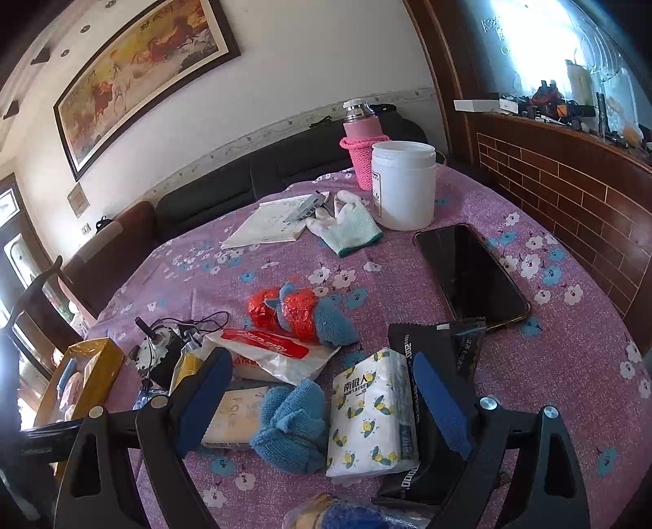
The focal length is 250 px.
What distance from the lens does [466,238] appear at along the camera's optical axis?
0.253m

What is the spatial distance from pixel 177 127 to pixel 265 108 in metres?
0.667

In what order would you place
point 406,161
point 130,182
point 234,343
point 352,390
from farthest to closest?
point 130,182 > point 406,161 > point 234,343 > point 352,390

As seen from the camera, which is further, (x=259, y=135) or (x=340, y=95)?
(x=259, y=135)

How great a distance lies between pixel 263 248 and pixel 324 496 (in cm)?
36.5

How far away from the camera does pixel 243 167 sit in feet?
4.547

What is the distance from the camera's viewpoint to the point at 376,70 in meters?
1.163

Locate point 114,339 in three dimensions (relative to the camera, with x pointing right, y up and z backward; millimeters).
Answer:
(-388, -109, -339)

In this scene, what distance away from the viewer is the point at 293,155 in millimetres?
1329

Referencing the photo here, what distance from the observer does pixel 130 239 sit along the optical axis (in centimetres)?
134.1

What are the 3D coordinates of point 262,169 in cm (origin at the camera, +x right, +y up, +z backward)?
(-35.2, 66.6, -135.4)

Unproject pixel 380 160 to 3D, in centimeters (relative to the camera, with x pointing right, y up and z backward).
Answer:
(7.0, 14.4, -26.9)

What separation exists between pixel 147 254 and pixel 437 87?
218.0cm

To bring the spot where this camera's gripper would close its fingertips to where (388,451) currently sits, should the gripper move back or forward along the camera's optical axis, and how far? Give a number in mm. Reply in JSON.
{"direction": "back", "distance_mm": 34}

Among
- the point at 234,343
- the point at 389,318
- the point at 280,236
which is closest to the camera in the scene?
the point at 234,343

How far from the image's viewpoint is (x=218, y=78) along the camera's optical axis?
1146mm

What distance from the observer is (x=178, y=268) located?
495mm

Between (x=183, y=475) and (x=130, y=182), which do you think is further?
(x=130, y=182)

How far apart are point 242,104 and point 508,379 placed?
1.812 metres

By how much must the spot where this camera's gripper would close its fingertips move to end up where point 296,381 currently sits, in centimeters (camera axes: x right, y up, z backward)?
(-1.7, -2.7, -2.1)

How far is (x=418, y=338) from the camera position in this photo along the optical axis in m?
0.155

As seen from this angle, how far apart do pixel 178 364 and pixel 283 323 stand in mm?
104

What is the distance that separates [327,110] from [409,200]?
145.7 cm

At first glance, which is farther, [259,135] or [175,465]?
[259,135]

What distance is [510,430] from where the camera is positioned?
1.96 inches

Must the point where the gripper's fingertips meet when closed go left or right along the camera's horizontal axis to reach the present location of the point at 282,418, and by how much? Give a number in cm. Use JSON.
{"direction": "left", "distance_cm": 2.4}

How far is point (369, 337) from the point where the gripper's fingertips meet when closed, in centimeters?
9.0
